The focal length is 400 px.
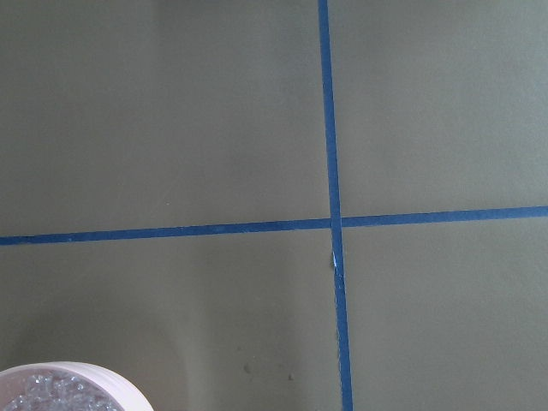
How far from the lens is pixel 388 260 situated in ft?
1.30

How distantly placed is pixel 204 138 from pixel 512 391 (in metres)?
0.39

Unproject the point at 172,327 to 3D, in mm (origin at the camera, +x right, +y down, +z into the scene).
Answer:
(-107, 128, 412)

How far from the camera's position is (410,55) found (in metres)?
0.42

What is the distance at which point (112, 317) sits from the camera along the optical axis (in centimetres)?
42.0

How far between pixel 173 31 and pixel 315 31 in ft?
0.53

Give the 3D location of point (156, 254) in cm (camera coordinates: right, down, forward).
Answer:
(-12.7, 5.4, 42.3)

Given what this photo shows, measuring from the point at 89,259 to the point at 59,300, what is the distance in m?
0.06

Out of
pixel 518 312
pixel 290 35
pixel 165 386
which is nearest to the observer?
pixel 518 312

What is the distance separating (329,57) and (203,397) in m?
0.38

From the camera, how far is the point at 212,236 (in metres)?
0.42

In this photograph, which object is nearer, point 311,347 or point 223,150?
point 311,347

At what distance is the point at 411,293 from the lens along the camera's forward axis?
1.277ft

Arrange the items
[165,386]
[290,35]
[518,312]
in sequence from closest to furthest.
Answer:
[518,312] → [165,386] → [290,35]

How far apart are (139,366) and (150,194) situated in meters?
0.18

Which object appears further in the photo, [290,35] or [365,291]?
[290,35]

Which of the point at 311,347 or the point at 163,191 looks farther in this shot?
the point at 163,191

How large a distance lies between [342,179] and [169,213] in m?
0.19

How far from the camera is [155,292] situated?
16.46 inches

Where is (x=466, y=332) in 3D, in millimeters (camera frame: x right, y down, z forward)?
(184, 123, 380)

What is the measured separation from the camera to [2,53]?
47.3 cm

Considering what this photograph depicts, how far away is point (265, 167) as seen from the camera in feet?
1.38

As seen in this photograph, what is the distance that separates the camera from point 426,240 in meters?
0.39
